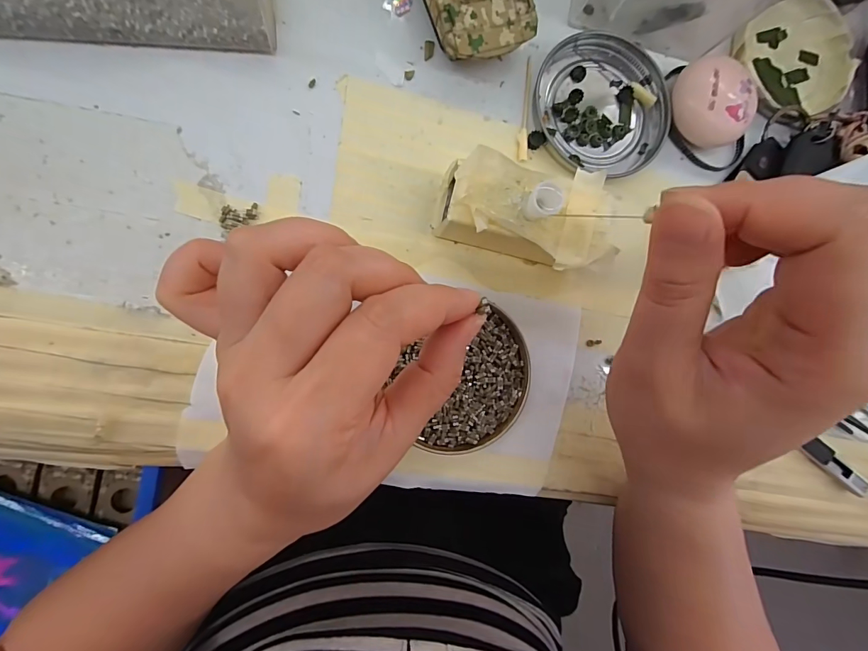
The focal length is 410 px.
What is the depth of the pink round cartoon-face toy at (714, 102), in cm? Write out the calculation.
Endpoints: (712, 55), (712, 148)
Physical size ≈ 5.3 cm
Size in the image = 148 - 55 = 93 px
Distance from the camera = focal length · physical size / size in the image = 410 · 5.3 / 93 = 23.4 cm
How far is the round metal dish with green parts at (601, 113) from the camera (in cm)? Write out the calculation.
Endpoints: (606, 32), (607, 178)
Physical size ≈ 8.2 cm
Size in the image = √((607 - 606)² + (178 - 32)²) = 146 px
Distance from the camera = focal length · physical size / size in the image = 410 · 8.2 / 146 = 23.0 cm
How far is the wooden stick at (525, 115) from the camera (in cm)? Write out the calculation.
Endpoints: (527, 59), (523, 161)
Physical size ≈ 5.6 cm
Size in the image = √((527 - 523)² + (161 - 59)²) = 102 px
Distance from the camera = focal length · physical size / size in the image = 410 · 5.6 / 102 = 22.5 cm
